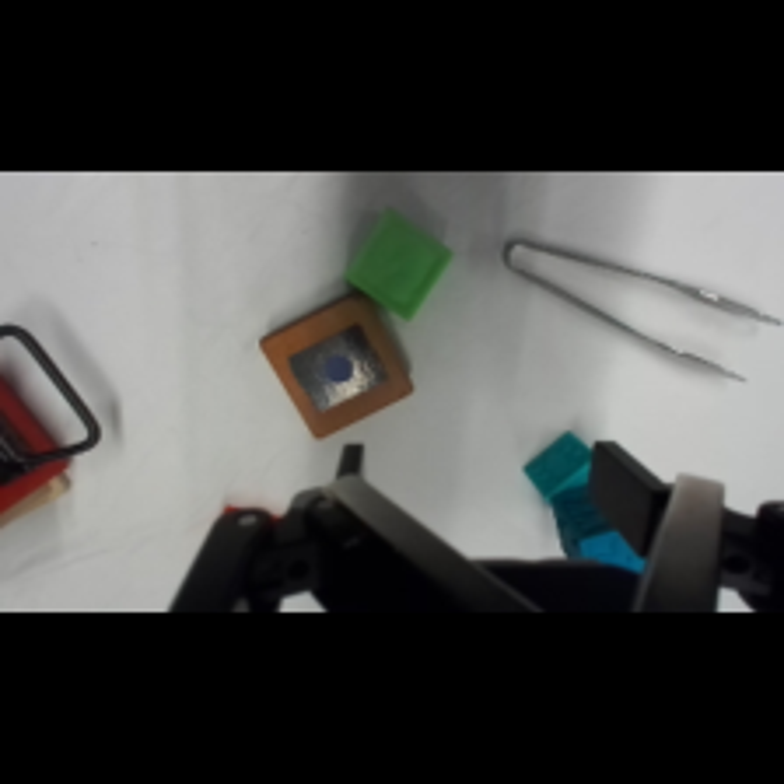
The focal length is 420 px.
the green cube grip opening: 0.05 m.
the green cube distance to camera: 0.29 m.
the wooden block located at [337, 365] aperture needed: 0.09 m.
